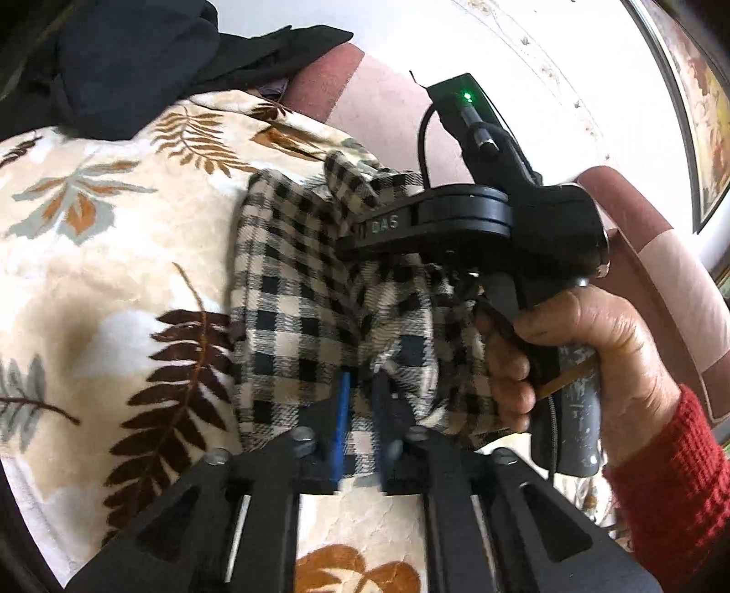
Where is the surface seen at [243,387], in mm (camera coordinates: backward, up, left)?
(-140, -45, 66)

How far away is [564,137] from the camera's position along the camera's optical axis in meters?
0.671

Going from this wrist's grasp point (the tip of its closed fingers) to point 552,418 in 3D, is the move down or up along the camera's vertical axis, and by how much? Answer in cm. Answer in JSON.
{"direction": "down", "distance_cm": 2.0}

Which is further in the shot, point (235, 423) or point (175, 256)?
point (175, 256)

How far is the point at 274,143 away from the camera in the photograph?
1.175ft

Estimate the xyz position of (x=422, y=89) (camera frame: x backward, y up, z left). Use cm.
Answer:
(-47.8, 48.0, -13.3)

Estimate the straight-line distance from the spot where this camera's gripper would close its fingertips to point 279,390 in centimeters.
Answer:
4.8

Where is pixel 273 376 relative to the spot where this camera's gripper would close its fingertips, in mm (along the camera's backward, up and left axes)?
(-15, -4, 48)

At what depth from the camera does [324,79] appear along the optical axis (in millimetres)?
388

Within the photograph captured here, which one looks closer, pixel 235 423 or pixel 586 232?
pixel 586 232

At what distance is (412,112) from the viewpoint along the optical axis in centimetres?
45.4

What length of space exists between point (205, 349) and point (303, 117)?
0.391m

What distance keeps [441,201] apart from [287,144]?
37.0 cm

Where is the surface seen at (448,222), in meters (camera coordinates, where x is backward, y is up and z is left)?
(-0.098, 0.031, -0.032)

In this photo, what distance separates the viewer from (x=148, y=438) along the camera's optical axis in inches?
4.08

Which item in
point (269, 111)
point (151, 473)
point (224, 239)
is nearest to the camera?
point (151, 473)

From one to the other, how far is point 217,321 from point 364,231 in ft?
0.380

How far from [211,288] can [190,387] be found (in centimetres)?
7.5

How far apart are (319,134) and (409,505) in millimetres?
497

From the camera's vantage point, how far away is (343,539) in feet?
0.422

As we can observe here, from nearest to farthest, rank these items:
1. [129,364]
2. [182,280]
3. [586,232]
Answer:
[586,232] → [129,364] → [182,280]

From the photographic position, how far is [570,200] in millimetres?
77

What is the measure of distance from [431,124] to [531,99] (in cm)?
49.6

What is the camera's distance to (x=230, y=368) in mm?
162

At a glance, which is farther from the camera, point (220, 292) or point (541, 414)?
point (220, 292)

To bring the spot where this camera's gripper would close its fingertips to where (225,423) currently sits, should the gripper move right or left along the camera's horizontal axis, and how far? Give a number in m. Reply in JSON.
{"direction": "left", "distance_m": 0.081}

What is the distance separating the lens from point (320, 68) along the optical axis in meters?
0.379
